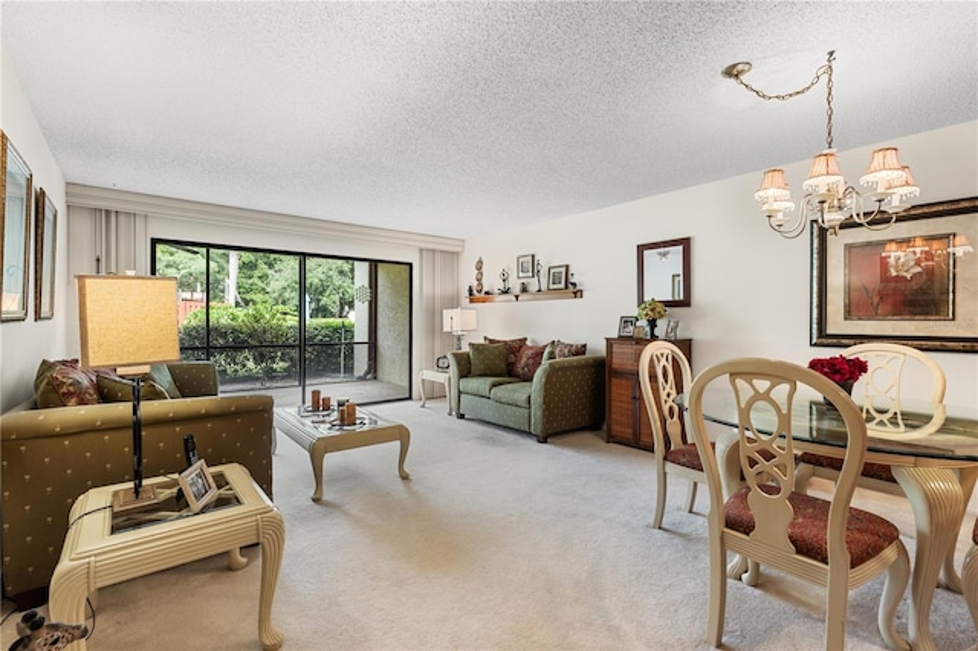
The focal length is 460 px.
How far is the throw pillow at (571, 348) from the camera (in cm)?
505.5
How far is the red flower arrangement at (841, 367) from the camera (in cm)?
202.9
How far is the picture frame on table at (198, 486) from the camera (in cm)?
169.9
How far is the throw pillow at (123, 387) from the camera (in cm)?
231.8
